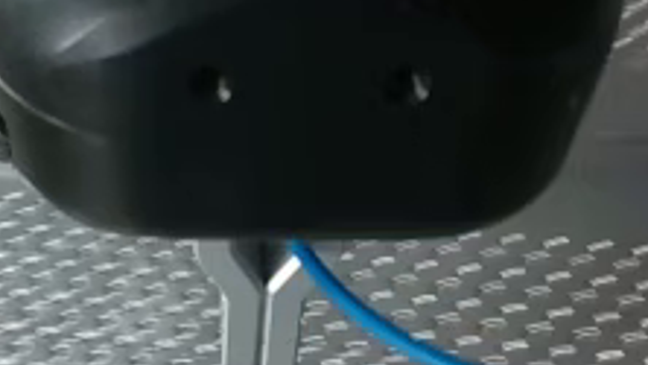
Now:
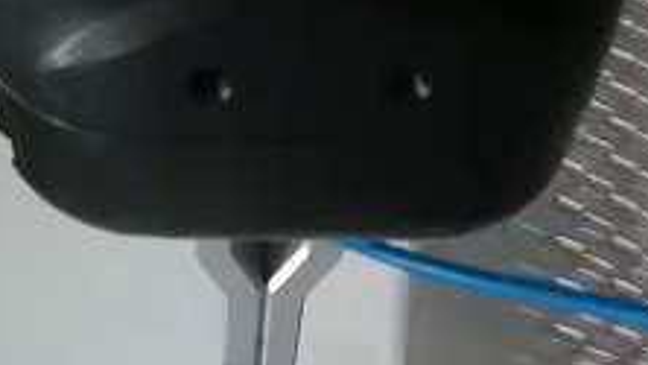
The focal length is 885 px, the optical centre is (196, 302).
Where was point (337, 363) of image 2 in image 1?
out of view
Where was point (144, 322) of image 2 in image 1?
out of view
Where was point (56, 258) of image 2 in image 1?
out of view
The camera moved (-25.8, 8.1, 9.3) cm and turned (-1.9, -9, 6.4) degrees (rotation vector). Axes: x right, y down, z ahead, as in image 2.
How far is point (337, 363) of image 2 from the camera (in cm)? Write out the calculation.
In image 1: out of view, so can't triangulate
Estimated depth ~ 36.8 cm
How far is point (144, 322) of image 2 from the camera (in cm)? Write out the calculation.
In image 1: out of view, so can't triangulate
Estimated depth ~ 40.9 cm
